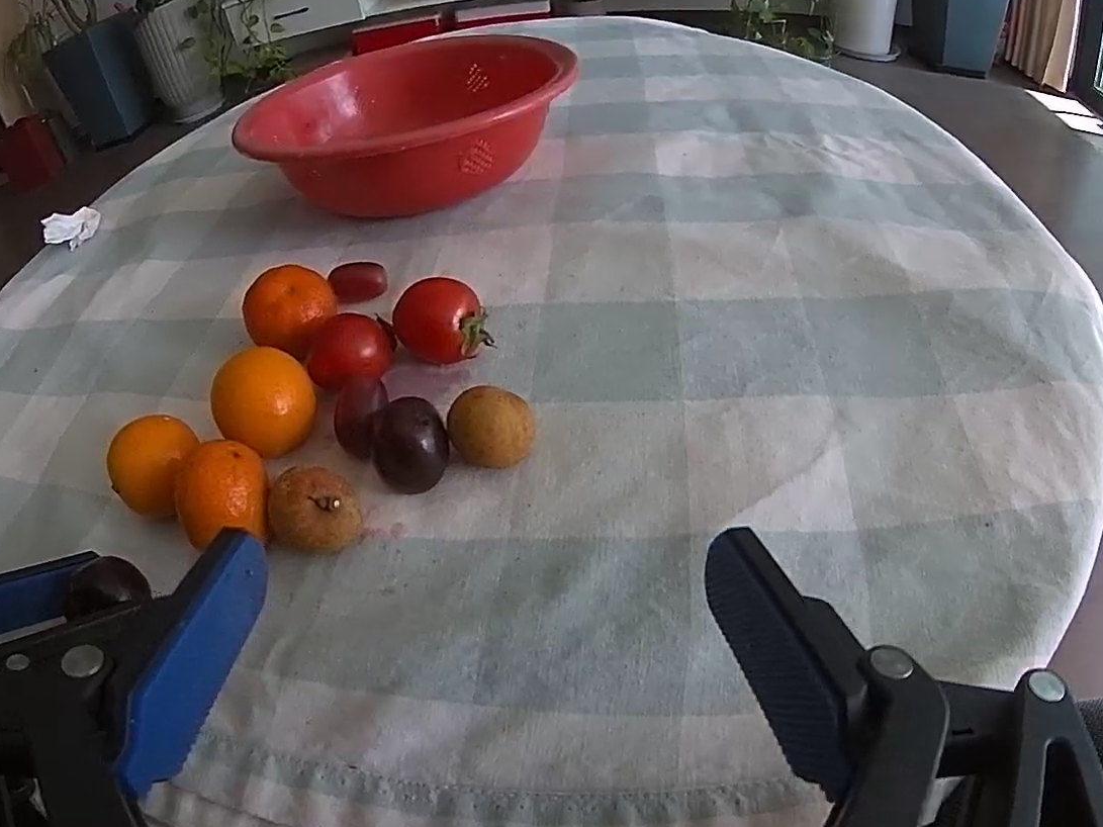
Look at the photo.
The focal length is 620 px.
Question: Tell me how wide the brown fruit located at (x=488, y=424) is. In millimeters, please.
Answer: 27 millimeters wide.

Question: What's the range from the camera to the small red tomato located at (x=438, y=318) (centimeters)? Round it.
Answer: The camera is 22 centimeters from the small red tomato located at (x=438, y=318).

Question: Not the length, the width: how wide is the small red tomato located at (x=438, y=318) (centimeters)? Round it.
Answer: It measures about 3 centimeters.

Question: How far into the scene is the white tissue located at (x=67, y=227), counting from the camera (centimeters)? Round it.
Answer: About 38 centimeters from the camera.

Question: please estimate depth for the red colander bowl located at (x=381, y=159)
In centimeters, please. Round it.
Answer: Looks like 26 centimeters.

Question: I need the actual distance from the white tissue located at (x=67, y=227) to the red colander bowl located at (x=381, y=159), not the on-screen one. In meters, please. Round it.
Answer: I'd say 0.29 meters.

